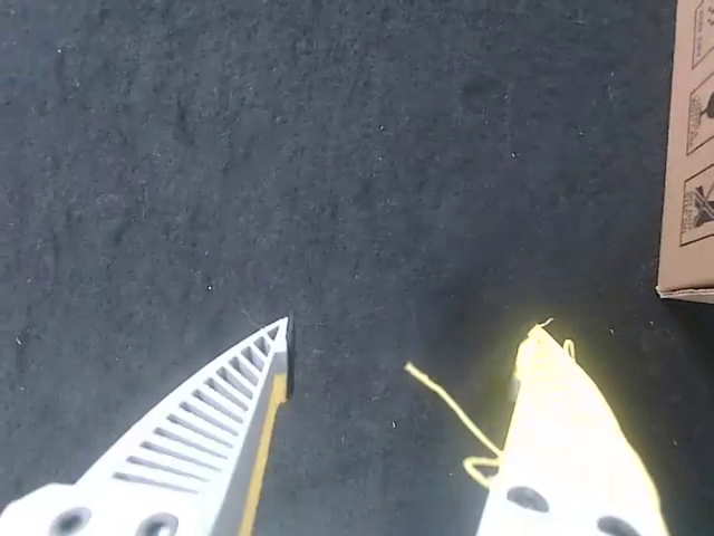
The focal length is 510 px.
the cardboard box @ column 692, row 168 distance from viewpoint = 16.5 cm
the point at column 310, row 109 z distance from camera = 20.1 cm
camera-to-point at column 619, row 398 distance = 17.4 cm
sensor-to-point at column 264, row 283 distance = 19.5 cm
the point at column 615, row 468 distance from lens = 8.2 cm
the point at column 615, row 468 to the point at column 619, row 398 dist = 10.7 cm
the point at column 264, row 283 ↔ the cardboard box @ column 692, row 168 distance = 15.1 cm
